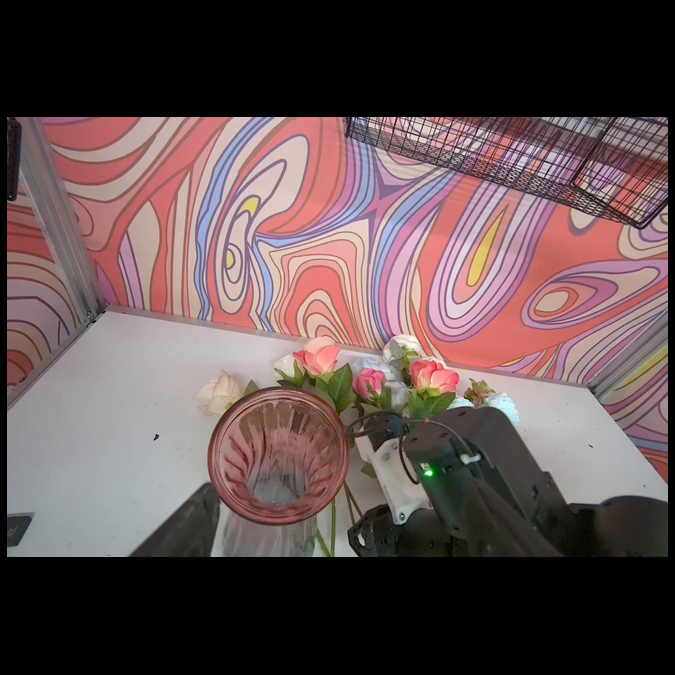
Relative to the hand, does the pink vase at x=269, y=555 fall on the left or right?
Left
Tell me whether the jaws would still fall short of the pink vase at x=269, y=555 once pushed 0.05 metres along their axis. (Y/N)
Y
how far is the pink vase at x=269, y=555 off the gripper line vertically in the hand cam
Down 0.180 metres
